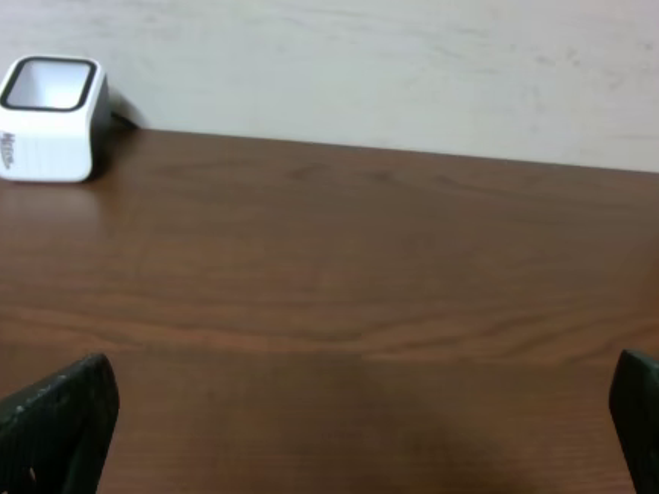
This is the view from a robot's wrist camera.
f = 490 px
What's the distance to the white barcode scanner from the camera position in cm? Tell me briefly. The white barcode scanner has a depth from the camera of 42.6 cm.
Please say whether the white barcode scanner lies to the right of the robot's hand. no
